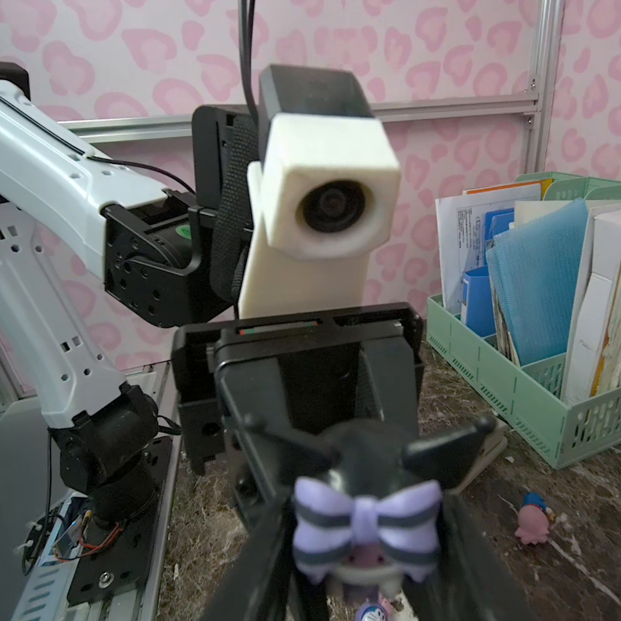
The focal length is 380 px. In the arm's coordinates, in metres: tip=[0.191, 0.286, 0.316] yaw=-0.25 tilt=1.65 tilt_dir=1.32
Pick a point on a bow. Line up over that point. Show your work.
Bow: at (368, 523)
Going straight down, the gripper lands: below the picture
Error right in the picture ~ 0.001 m
Error up in the picture ~ -0.008 m (measured in the arm's xy plane; from this camera angle, the point appears above the landing spot)
Picture right, in the arm's axes = (cos(yaw), sin(yaw)) = (cos(-0.25), sin(-0.25)) = (0.969, -0.247)
Picture up, in the arm's axes = (-sin(yaw), cos(yaw)) = (0.247, 0.969)
Move = error right * picture right + error up * picture up = 0.001 * (0.969, -0.247) + (-0.008) * (0.247, 0.969) = (-0.001, -0.008) m
New position = tip + move = (0.191, 0.286) + (-0.001, -0.008) = (0.190, 0.278) m
Length of the move = sqrt((-0.001)**2 + (-0.008)**2) = 0.008 m
Already lined up (within 0.02 m)? 0.008 < 0.02, so yes
